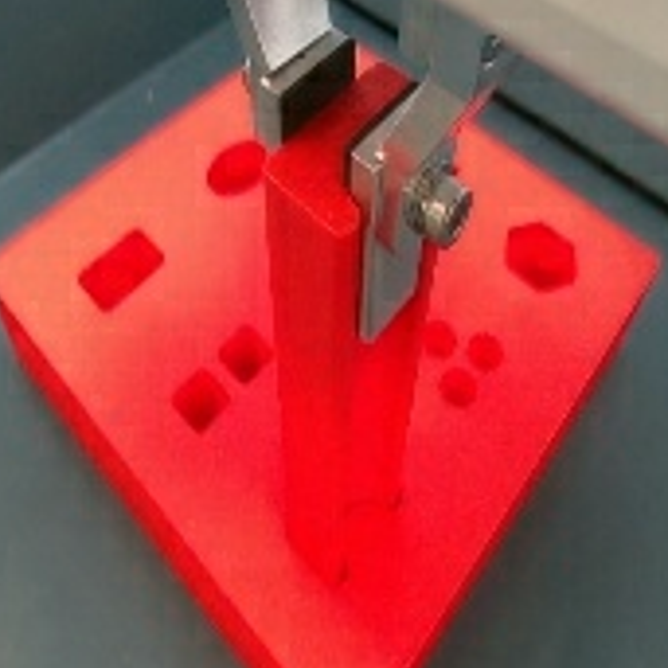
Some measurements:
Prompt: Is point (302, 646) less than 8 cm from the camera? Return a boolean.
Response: False

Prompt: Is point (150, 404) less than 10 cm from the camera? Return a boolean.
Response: False

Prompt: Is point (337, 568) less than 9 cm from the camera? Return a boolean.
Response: False

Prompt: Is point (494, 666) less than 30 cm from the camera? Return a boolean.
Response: True

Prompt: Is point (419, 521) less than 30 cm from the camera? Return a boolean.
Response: True

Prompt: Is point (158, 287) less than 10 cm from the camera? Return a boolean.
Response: False

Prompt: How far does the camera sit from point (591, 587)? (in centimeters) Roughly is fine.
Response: 26

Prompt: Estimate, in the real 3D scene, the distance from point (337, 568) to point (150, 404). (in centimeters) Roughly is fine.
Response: 9

